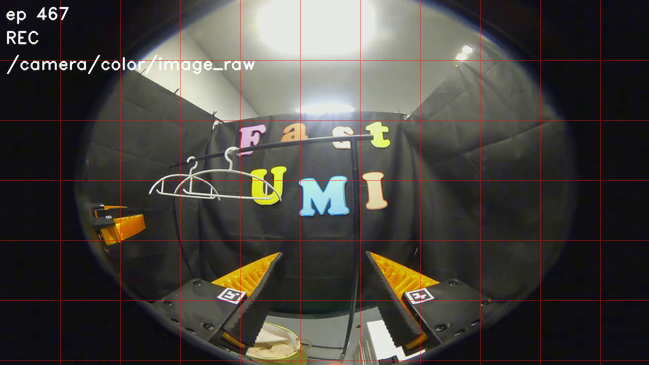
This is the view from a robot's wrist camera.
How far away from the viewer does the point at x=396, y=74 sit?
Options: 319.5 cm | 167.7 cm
167.7 cm
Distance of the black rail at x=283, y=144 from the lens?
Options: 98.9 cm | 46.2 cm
46.2 cm
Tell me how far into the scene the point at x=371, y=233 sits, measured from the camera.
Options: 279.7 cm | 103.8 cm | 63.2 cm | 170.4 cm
103.8 cm
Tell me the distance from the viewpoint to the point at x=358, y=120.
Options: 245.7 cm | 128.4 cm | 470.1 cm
128.4 cm
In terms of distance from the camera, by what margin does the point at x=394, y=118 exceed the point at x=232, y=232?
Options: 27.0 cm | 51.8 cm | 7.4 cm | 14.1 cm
27.0 cm
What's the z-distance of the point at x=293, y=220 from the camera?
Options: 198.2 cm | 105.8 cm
105.8 cm
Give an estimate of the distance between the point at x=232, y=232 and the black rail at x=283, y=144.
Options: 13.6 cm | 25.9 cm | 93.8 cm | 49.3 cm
93.8 cm
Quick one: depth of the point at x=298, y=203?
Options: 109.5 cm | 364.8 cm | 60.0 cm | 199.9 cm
109.5 cm
